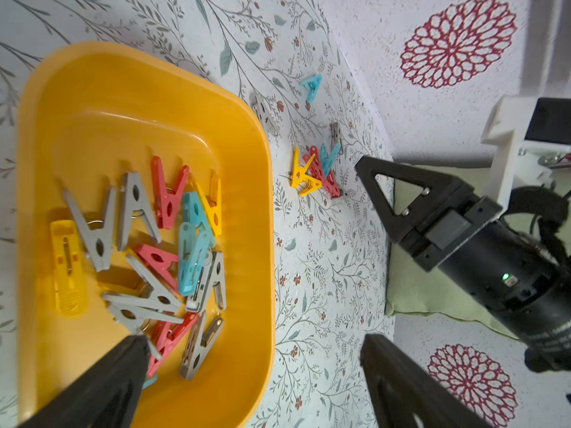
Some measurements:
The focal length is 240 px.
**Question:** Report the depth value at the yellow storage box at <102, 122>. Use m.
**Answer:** The camera is 0.160 m from the yellow storage box at <102, 122>.

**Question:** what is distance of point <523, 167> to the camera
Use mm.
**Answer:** Close to 196 mm.

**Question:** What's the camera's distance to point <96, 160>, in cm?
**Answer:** About 15.7 cm from the camera.

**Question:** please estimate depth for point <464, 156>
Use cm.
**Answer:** Somewhere near 75.0 cm.

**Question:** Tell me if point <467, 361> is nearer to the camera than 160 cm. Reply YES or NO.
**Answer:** YES.

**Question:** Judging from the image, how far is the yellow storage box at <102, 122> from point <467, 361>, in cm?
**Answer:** 92.0 cm or so.

